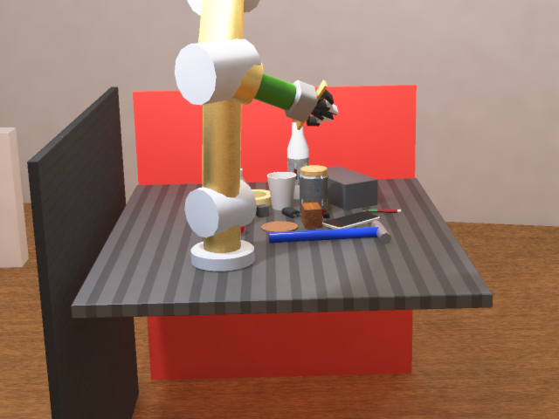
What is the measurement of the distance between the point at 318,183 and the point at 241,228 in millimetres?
258

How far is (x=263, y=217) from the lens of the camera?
8.105 feet

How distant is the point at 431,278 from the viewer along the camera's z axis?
1991 millimetres

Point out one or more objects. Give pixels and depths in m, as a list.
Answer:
- cup (281, 189): 2.513 m
- phone (350, 221): 2.391 m

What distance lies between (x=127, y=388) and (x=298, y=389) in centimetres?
56.7

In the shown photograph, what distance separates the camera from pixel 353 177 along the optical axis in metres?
2.576

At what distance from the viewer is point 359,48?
471.4 cm

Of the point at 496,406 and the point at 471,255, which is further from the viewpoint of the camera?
the point at 471,255

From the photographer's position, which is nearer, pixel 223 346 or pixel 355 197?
pixel 355 197

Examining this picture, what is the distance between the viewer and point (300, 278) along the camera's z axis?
2.014 meters

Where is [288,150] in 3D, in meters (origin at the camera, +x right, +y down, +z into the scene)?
(0.025, -0.163, 2.621)

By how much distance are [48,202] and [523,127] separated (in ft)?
10.591

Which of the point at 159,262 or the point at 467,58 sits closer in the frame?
the point at 159,262

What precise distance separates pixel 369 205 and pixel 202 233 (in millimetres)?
643

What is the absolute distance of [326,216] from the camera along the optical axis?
2.448 m

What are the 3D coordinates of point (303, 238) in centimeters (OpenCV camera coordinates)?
(5.7, 7.0, 225.0)

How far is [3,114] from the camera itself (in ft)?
17.321

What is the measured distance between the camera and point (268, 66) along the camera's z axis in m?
4.848
